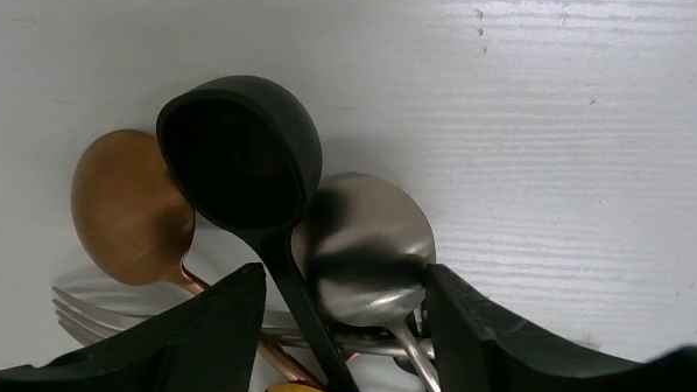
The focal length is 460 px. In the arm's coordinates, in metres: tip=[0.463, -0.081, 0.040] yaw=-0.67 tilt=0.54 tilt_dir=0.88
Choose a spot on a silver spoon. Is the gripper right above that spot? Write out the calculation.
Silver spoon: at (363, 240)
Going straight down, the gripper lands at: (342, 273)
Gap right in the picture ≈ 0.007 m
Gap up in the picture ≈ 0.012 m
Picture right, in the arm's axes = (cos(yaw), sin(yaw)) = (cos(-0.67), sin(-0.67)) = (0.784, -0.621)
Picture up, in the arm's axes = (-sin(yaw), cos(yaw)) = (0.621, 0.784)
Move = gap right · picture right + gap up · picture up = 0.007 · (0.784, -0.621) + 0.012 · (0.621, 0.784) = (0.013, 0.005) m
Goal = tip + move = (0.463, -0.081) + (0.013, 0.005) = (0.476, -0.076) m
Length of the move = √(0.013² + 0.005²) = 0.014 m
Lined up (within 0.02 m)? 0.014 < 0.02, so yes
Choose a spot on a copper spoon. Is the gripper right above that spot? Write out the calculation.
Copper spoon: at (135, 222)
Going straight down, the gripper lands at: (342, 273)
Gap right in the picture ≈ -0.066 m
Gap up in the picture ≈ 0.018 m
Picture right, in the arm's axes = (cos(yaw), sin(yaw)) = (cos(-0.67), sin(-0.67)) = (0.784, -0.621)
Picture up, in the arm's axes = (-sin(yaw), cos(yaw)) = (0.621, 0.784)
Move = gap right · picture right + gap up · picture up = -0.066 · (0.784, -0.621) + 0.018 · (0.621, 0.784) = (-0.041, 0.055) m
Goal = tip + move = (0.463, -0.081) + (-0.041, 0.055) = (0.422, -0.026) m
Length of the move = √((-0.041)² + 0.055²) = 0.069 m
Lined up (within 0.02 m)? 0.069 ≥ 0.02, so no
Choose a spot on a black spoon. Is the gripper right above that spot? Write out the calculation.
Black spoon: at (238, 140)
Going straight down, the gripper lands at: (342, 273)
Gap right in the picture ≈ -0.031 m
Gap up in the picture ≈ 0.043 m
Picture right, in the arm's axes = (cos(yaw), sin(yaw)) = (cos(-0.67), sin(-0.67)) = (0.784, -0.621)
Picture up, in the arm's axes = (-sin(yaw), cos(yaw)) = (0.621, 0.784)
Move = gap right · picture right + gap up · picture up = -0.031 · (0.784, -0.621) + 0.043 · (0.621, 0.784) = (0.002, 0.053) m
Goal = tip + move = (0.463, -0.081) + (0.002, 0.053) = (0.465, -0.028) m
Length of the move = √(0.002² + 0.053²) = 0.053 m
Lined up (within 0.02 m)? 0.053 ≥ 0.02, so no
